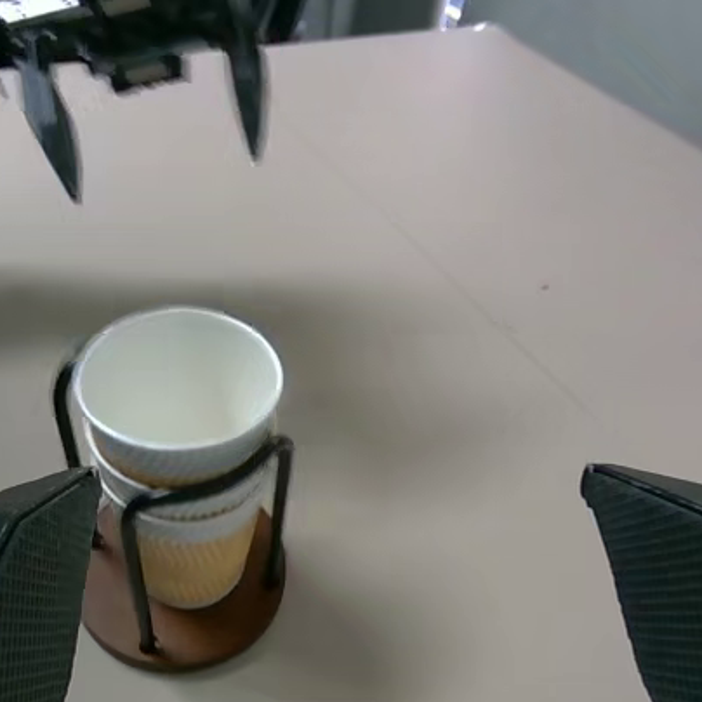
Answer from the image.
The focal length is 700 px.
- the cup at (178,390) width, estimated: 71 millimetres
